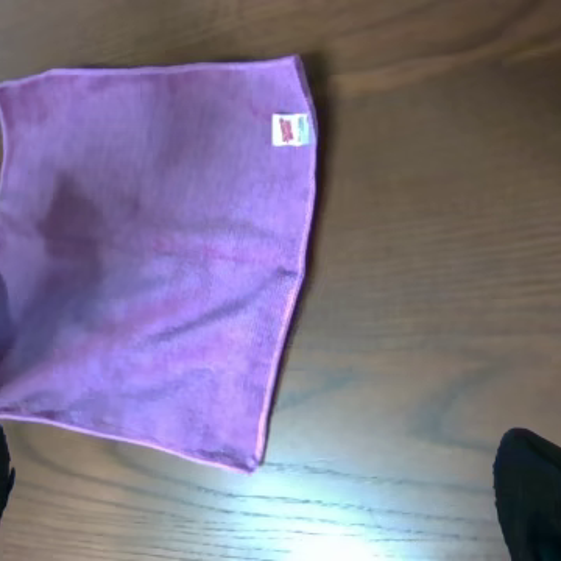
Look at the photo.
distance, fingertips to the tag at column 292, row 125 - 29 centimeters
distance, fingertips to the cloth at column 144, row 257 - 31 centimeters
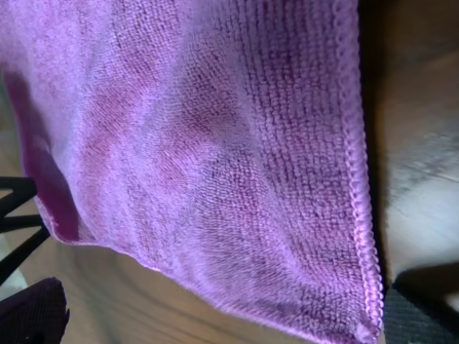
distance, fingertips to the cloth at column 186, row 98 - 7 centimeters
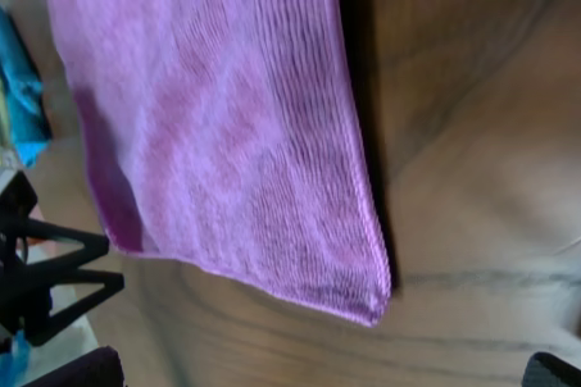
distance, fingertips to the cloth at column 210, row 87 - 13 centimeters
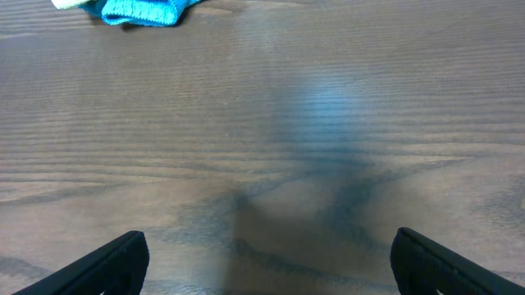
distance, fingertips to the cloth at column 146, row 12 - 25 centimeters
